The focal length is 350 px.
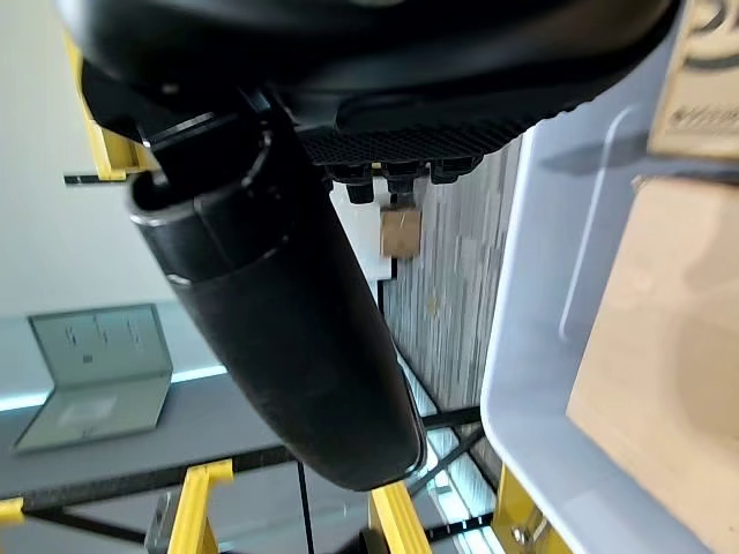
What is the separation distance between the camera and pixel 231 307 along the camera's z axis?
6.4 centimetres

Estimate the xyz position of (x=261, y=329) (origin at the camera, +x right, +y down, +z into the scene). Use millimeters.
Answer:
(-21, 8, 67)

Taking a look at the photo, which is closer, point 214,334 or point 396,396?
point 214,334

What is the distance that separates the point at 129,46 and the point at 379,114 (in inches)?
1.43

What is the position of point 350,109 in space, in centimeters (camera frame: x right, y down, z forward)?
(-0.3, -3.0, 6.0)

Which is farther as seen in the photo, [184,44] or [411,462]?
[411,462]

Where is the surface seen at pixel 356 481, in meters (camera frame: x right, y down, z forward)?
(-0.004, 0.053, 0.093)

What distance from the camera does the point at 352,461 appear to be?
8.9 centimetres

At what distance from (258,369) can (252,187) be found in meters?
0.037

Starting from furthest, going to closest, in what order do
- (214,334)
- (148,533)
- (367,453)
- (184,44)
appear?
(148,533) > (367,453) > (214,334) > (184,44)

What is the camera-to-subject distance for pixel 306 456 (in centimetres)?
8.8

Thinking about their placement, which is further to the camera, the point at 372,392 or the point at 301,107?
the point at 372,392

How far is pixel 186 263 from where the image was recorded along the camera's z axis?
0.196 feet

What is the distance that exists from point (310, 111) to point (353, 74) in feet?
0.034

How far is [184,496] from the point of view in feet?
2.394

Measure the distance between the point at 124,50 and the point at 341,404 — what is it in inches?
2.83

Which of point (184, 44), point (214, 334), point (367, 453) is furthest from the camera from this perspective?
point (367, 453)

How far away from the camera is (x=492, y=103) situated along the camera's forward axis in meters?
0.060

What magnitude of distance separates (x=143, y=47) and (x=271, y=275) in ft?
0.117

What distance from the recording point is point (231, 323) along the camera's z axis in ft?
0.215

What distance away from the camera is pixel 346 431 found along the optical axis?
0.083 m

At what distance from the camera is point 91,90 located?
5.2 centimetres

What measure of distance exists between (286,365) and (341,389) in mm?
14
